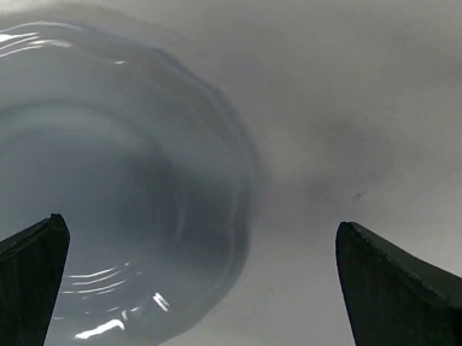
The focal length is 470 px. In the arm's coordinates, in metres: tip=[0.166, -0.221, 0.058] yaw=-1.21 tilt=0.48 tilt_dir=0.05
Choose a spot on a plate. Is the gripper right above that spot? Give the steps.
Plate: at (23, 122)
Spot straight below the gripper: (186, 163)
Gap right in the image ≈ -0.062 m
Gap up in the image ≈ 0.021 m
Image right, in the arm's axes = (cos(yaw), sin(yaw)) = (cos(-1.21), sin(-1.21)) = (0.353, -0.936)
Image up, in the arm's axes = (-sin(yaw), cos(yaw)) = (0.936, 0.353)
Move = gap right × image right + gap up × image up = -0.062 × (0.353, -0.936) + 0.021 × (0.936, 0.353) = (-0.002, 0.065) m
Target = tip + move = (0.166, -0.221) + (-0.002, 0.065) = (0.164, -0.156) m
Distance to move = √((-0.002)² + 0.065²) = 0.065 m
Lined up (within 0.02 m)? 0.065 ≥ 0.02, so no
